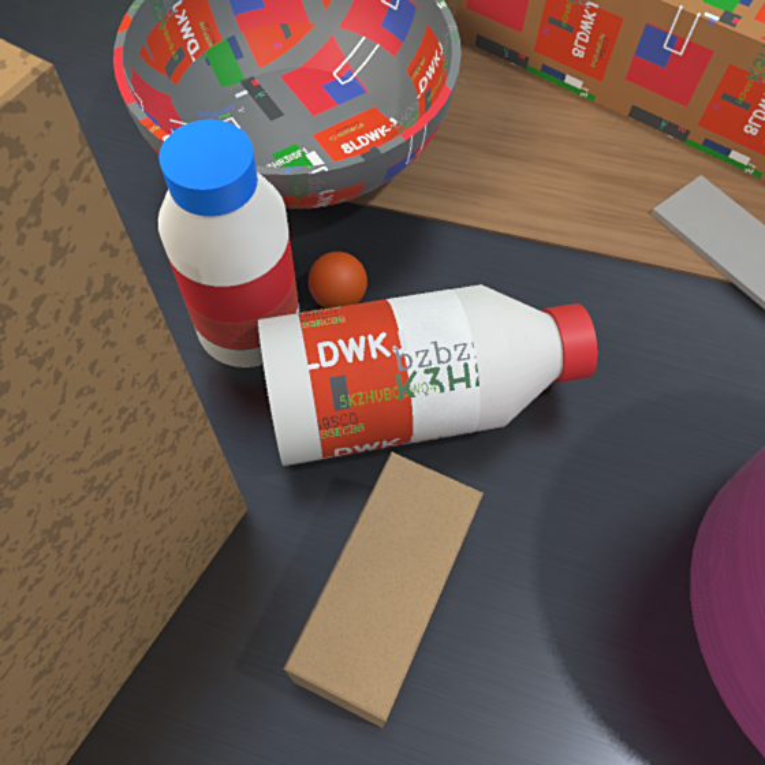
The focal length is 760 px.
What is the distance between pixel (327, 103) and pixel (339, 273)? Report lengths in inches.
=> Around 4.8 inches.
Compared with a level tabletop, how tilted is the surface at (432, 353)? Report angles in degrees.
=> Around 18 deg.
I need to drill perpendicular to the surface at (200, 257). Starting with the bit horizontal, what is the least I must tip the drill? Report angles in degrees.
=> Around 26 deg.
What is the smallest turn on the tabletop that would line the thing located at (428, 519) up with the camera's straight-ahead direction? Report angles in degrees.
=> Around 22 deg.
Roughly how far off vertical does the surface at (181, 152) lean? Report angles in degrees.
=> Around 90 deg.
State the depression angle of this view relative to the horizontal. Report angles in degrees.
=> Around 63 deg.
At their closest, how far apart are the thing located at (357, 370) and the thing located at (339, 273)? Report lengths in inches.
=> Around 0.7 inches.
